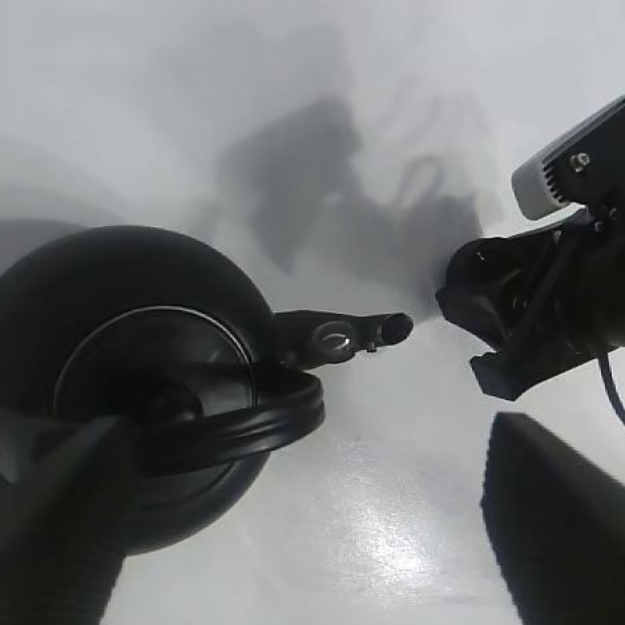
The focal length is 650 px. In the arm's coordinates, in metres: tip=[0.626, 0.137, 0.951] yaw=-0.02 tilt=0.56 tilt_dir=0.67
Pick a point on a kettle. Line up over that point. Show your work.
Kettle: pixel (104, 371)
Spot straight below the gripper: (146, 372)
Error right in the image ≈ -0.014 m
Error up in the image ≈ 0.001 m
Image right, in the arm's axes = (cos(yaw), sin(yaw)) = (cos(-0.02), sin(-0.02)) = (1.000, -0.020)
Image up, in the arm's axes = (-sin(yaw), cos(yaw)) = (0.020, 1.000)
Move = error right × image right + error up × image up = -0.014 × (1.000, -0.020) + 0.001 × (0.020, 1.000) = (-0.014, 0.001) m
Target = tip + move = (0.626, 0.137) + (-0.014, 0.001) = (0.612, 0.138) m
Length of the move = √((-0.014)² + 0.001²) = 0.014 m
Lined up already (within 0.02 m)? 0.014 < 0.02, so yes
